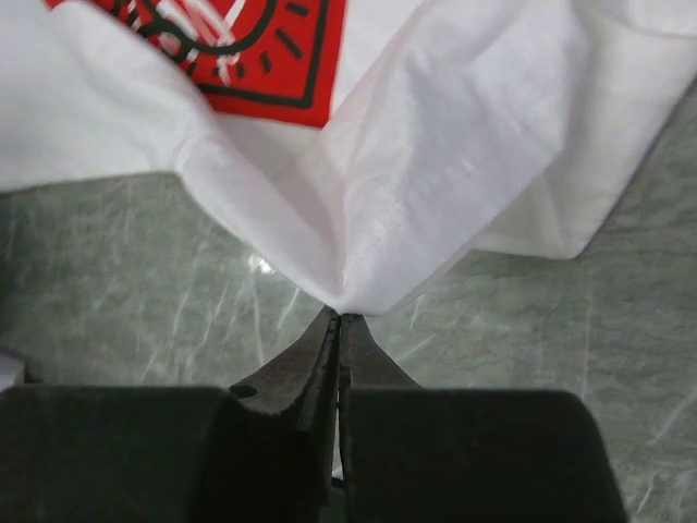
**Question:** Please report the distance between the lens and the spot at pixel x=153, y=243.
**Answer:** Around 324 mm.

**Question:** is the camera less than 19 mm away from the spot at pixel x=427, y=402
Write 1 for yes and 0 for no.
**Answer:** 0

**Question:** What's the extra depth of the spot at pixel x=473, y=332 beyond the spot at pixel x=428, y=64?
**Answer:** Around 65 mm.

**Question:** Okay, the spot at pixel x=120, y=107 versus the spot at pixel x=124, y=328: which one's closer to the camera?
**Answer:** The spot at pixel x=120, y=107.

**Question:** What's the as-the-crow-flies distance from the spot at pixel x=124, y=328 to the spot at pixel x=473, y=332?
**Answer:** Around 283 mm.

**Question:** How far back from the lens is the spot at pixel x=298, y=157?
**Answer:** Around 252 mm.

